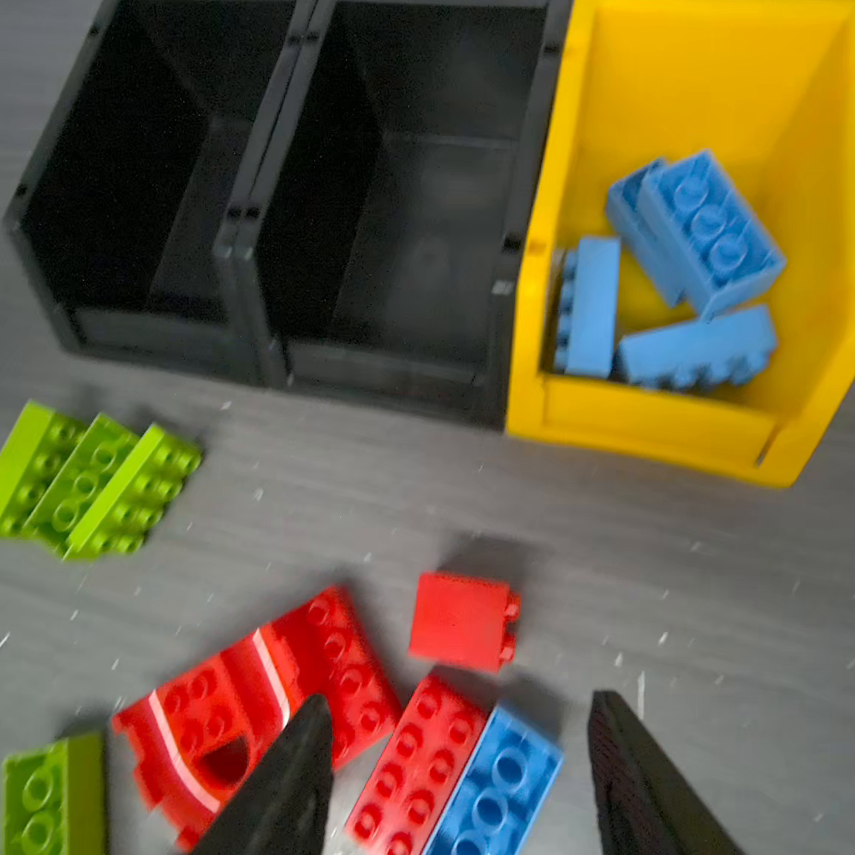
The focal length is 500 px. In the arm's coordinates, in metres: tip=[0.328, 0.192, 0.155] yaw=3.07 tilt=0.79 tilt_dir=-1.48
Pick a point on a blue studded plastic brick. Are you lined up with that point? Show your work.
Blue studded plastic brick: at (484, 824)
Spot straight below the gripper: (529, 650)
Error right in the picture ≈ -0.017 m
Error up in the picture ≈ -0.057 m
Picture right, in the arm's axes = (cos(yaw), sin(yaw)) = (cos(3.07), sin(3.07)) = (-0.997, 0.072)
Picture up, in the arm's axes = (-sin(yaw), cos(yaw)) = (-0.072, -0.997)
Move = error right * picture right + error up * picture up = -0.017 * (-0.997, 0.072) + (-0.057) * (-0.072, -0.997) = (0.021, 0.056) m
Target = tip + move = (0.328, 0.192) + (0.021, 0.056) = (0.349, 0.248) m
Length of the move = sqrt(0.021^2 + 0.056^2) = 0.060 m
Lined up (within 0.02 m)? 0.060 >= 0.02, so no
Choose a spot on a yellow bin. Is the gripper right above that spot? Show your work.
Yellow bin: at (742, 76)
Spot straight below the gripper: (529, 650)
Error right in the picture ≈ 0.109 m
Error up in the picture ≈ 0.233 m
Picture right, in the arm's axes = (cos(yaw), sin(yaw)) = (cos(3.07), sin(3.07)) = (-0.997, 0.072)
Picture up, in the arm's axes = (-sin(yaw), cos(yaw)) = (-0.072, -0.997)
Move = error right * picture right + error up * picture up = 0.109 * (-0.997, 0.072) + 0.233 * (-0.072, -0.997) = (-0.125, -0.224) m
Target = tip + move = (0.328, 0.192) + (-0.125, -0.224) = (0.203, -0.032) m
Length of the move = sqrt((-0.125)^2 + (-0.224)^2) = 0.257 m
Lined up (within 0.02 m)? 0.257 >= 0.02, so no
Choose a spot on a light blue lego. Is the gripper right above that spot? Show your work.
Light blue lego: at (638, 236)
Spot straight below the gripper: (529, 650)
Error right in the picture ≈ 0.061 m
Error up in the picture ≈ 0.180 m
Picture right, in the arm's axes = (cos(yaw), sin(yaw)) = (cos(3.07), sin(3.07)) = (-0.997, 0.072)
Picture up, in the arm's axes = (-sin(yaw), cos(yaw)) = (-0.072, -0.997)
Move = error right * picture right + error up * picture up = 0.061 * (-0.997, 0.072) + 0.180 * (-0.072, -0.997) = (-0.074, -0.175) m
Target = tip + move = (0.328, 0.192) + (-0.074, -0.175) = (0.254, 0.017) m
Length of the move = sqrt((-0.074)^2 + (-0.175)^2) = 0.190 m
Lined up (within 0.02 m)? 0.190 >= 0.02, so no
